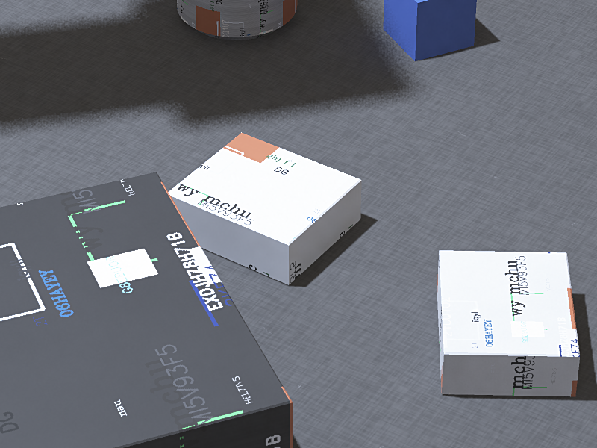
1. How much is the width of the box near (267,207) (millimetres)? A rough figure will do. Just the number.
91
